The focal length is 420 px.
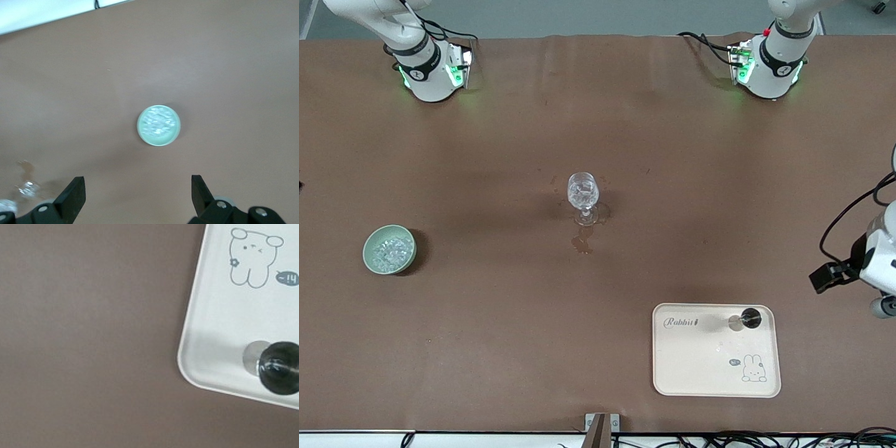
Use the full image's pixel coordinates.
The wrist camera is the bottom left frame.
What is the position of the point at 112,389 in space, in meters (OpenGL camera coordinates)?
(-0.043, -0.061, -0.490)

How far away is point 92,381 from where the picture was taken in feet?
1.613

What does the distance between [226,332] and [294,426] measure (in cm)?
13.2

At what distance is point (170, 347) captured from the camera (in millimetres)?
483

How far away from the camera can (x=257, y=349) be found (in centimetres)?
47.2

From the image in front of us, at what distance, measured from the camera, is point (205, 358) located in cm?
47.9

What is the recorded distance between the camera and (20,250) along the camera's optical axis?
493 mm

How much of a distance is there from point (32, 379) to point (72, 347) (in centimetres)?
6.0

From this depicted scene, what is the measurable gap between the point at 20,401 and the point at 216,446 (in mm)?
234

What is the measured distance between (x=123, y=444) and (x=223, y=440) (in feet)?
0.378

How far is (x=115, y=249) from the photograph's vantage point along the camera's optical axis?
0.485 metres

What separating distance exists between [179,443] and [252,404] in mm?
95

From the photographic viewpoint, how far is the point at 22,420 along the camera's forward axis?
19.68 inches

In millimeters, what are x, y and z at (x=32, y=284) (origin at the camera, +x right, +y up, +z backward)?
(-135, 61, -494)

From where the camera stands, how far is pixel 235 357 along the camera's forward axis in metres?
0.476

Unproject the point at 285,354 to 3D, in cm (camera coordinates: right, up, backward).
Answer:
(11.8, -1.6, -36.0)

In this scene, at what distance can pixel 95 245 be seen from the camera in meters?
0.486

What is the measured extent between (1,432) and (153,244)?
28.2 centimetres
